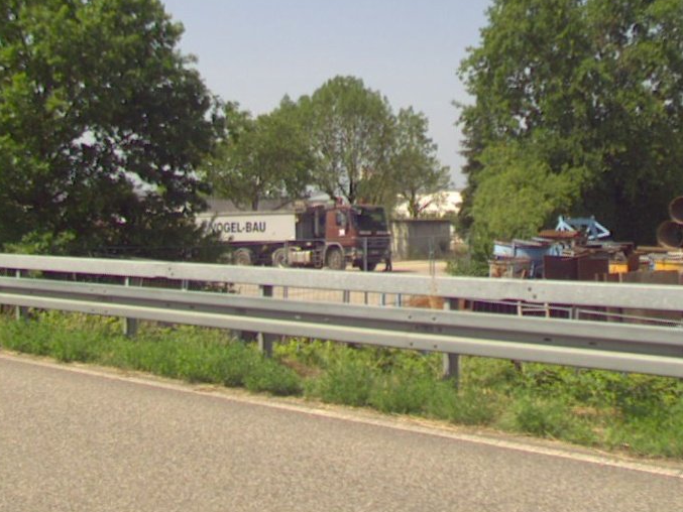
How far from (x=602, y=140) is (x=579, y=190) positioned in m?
3.63

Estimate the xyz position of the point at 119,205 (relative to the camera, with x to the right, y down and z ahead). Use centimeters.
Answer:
(-480, -108, 2173)

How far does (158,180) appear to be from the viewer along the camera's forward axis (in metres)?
20.4

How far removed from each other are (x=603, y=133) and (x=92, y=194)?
101ft

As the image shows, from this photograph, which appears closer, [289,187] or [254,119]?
[254,119]

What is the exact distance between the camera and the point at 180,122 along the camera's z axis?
725 inches

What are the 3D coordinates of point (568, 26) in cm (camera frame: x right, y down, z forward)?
(1005, -987, 4406)

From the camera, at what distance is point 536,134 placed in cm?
4350

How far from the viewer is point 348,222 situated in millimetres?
45848

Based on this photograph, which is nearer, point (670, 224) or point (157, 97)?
point (157, 97)

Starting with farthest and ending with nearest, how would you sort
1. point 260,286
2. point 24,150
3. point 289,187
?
point 289,187 → point 24,150 → point 260,286

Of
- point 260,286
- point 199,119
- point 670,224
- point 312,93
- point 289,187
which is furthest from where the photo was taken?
point 312,93

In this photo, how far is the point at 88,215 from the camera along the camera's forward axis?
790 inches

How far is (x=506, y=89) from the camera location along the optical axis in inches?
1957

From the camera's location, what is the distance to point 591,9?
45225mm

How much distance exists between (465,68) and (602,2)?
23.0 feet

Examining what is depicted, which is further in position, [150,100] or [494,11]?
[494,11]

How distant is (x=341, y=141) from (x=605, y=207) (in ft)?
77.6

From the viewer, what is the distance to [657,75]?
50529 millimetres

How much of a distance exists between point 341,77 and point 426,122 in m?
6.42

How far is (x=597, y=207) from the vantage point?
45633 mm

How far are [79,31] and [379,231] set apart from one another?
31.3m

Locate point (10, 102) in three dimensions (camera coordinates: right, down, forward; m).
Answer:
(-6.29, -2.84, 18.93)
